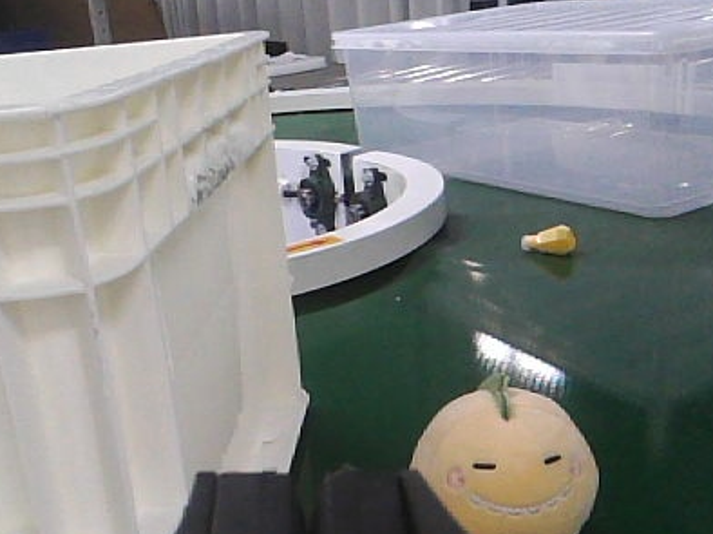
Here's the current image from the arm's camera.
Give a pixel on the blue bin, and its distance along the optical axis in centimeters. This photo doesn't show any blue bin.
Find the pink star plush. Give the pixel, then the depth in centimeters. There isn't a pink star plush in this view.
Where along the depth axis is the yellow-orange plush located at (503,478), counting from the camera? 34.5cm.
